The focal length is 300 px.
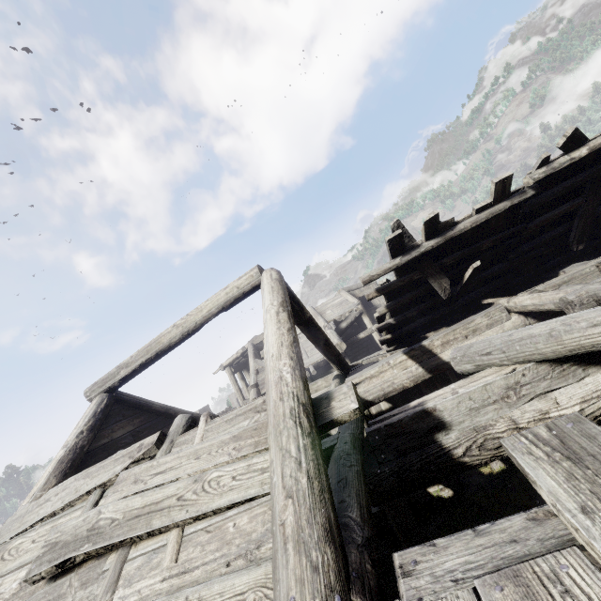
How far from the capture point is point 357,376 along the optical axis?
25.5 ft

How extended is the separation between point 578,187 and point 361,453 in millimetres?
7909

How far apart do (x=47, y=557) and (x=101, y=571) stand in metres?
0.64

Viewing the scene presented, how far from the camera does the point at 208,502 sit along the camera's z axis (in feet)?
8.59

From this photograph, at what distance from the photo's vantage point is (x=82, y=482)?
3.83m

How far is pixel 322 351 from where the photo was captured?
27.6ft

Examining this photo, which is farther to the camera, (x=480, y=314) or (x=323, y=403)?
(x=480, y=314)

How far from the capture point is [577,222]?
287 inches

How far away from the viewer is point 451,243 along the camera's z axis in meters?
6.94

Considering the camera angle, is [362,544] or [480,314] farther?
[480,314]

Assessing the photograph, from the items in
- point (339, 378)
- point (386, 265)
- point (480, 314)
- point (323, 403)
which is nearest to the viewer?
point (323, 403)

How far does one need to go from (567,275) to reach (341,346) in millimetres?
8919

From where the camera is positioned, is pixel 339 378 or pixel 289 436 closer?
pixel 289 436

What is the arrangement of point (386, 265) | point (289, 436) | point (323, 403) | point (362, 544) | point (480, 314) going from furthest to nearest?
point (480, 314) > point (386, 265) > point (323, 403) > point (289, 436) > point (362, 544)

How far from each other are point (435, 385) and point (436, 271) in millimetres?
4596

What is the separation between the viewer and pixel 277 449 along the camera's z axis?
2.41 m

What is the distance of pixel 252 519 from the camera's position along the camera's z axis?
2.40 metres

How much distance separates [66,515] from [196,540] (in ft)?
7.77

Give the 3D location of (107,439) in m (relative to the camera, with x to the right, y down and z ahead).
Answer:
(-4.04, 2.90, 6.29)

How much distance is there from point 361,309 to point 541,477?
16.4m

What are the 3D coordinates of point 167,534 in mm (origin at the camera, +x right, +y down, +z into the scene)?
(-1183, 2086, 2676)

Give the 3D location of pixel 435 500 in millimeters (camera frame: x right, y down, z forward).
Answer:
(4397, 6511, 9805)

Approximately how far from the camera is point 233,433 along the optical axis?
3371 millimetres
